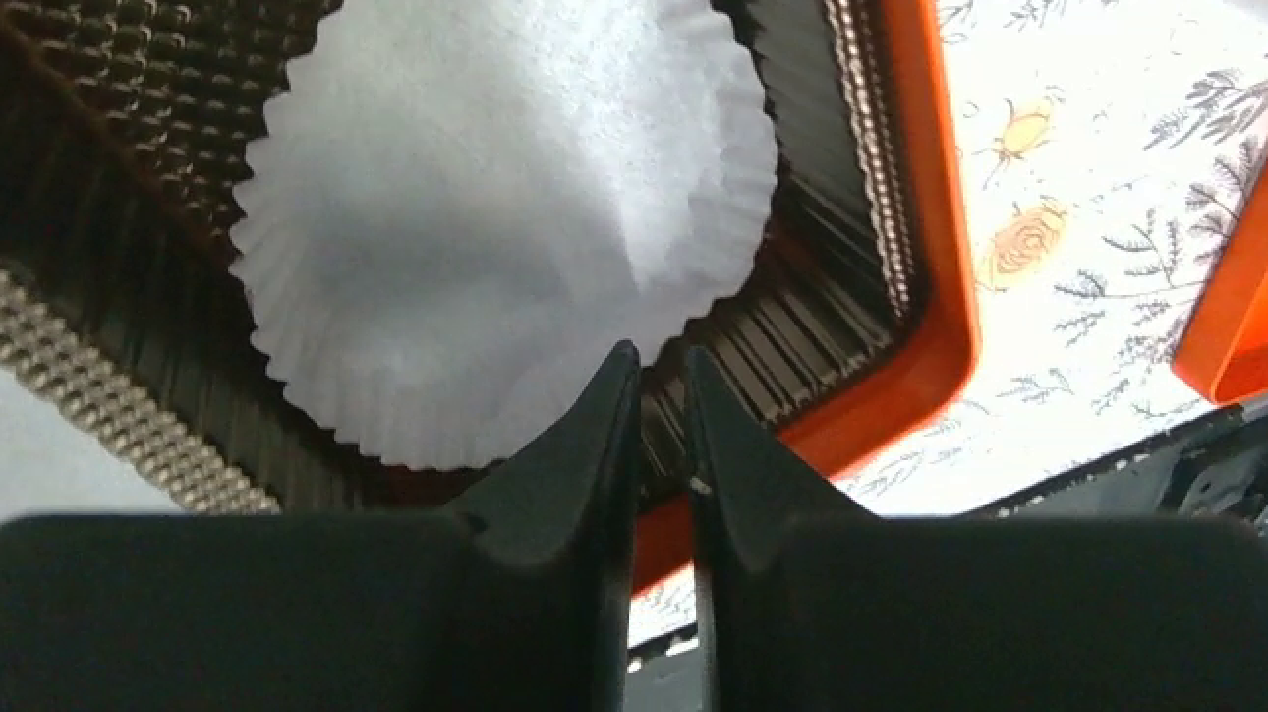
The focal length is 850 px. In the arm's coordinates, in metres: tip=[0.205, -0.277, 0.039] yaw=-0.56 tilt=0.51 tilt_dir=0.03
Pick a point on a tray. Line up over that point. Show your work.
Tray: pixel (61, 71)
Spot straight below the gripper: (634, 311)
Error right in the image ≈ -0.076 m
Error up in the image ≈ 0.055 m
Image right, in the arm's axes = (cos(yaw), sin(yaw)) = (cos(-0.56), sin(-0.56)) = (0.847, -0.531)
Image up, in the arm's axes = (-sin(yaw), cos(yaw)) = (0.531, 0.847)
Move = error right × image right + error up × image up = -0.076 × (0.847, -0.531) + 0.055 × (0.531, 0.847) = (-0.035, 0.087) m
Target = tip + move = (0.205, -0.277) + (-0.035, 0.087) = (0.170, -0.190) m
Distance to move = √((-0.035)² + 0.087²) = 0.094 m
Lined up before the move (within 0.02 m)? 0.094 ≥ 0.02, so no
